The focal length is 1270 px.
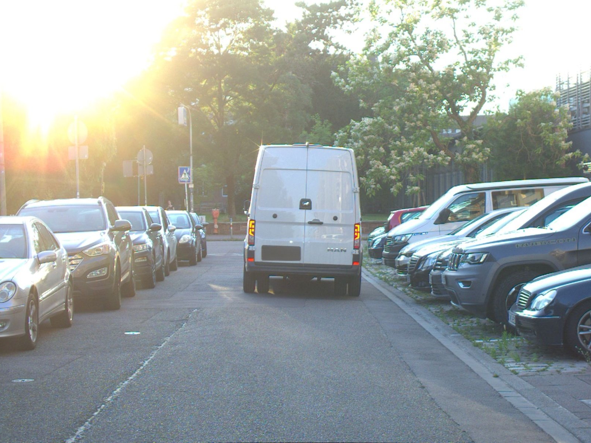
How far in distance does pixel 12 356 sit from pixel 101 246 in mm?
5531

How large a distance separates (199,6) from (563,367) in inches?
2736

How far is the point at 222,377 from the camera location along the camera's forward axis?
36.4 ft

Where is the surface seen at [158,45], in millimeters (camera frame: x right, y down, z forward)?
(-8460, -10824, 78324)

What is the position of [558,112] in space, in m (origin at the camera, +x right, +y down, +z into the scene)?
(14.70, -6.06, 70.65)

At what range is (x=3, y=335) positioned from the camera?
1279 cm

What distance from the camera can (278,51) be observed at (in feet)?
262

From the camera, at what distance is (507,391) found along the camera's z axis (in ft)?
35.9

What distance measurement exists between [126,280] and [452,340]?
5376 millimetres

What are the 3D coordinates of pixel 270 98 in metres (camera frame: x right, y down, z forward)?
(-1.55, -7.60, 78.66)

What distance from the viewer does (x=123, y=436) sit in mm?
8252

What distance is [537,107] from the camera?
200 ft

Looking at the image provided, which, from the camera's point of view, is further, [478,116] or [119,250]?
[478,116]

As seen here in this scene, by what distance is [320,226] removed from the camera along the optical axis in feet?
68.2

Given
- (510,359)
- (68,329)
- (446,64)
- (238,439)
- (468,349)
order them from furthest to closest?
(446,64) → (68,329) → (468,349) → (510,359) → (238,439)

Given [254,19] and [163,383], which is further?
[254,19]

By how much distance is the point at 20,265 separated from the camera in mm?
13747

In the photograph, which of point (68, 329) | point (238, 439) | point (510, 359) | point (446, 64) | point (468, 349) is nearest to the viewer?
point (238, 439)

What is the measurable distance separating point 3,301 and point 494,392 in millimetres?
5203

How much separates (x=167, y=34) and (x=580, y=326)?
66.6 m

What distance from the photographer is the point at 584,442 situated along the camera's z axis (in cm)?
852

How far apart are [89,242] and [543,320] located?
8.06 m

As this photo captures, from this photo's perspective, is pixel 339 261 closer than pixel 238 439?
No
